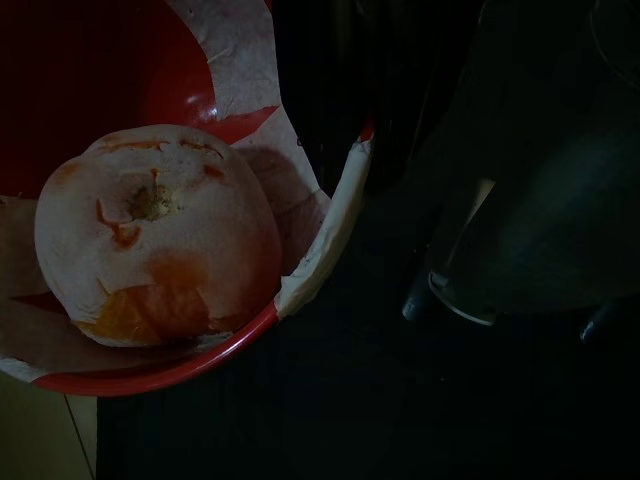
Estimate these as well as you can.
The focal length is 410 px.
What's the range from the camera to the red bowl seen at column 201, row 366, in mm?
Around 91 mm.
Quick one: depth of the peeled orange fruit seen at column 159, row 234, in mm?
Around 104 mm.
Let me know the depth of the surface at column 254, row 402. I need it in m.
Around 0.634 m.
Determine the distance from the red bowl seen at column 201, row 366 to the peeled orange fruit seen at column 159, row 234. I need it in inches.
Around 1.4 in.
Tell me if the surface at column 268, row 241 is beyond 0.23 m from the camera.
Nope.
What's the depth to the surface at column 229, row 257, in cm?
Around 10.6 cm.
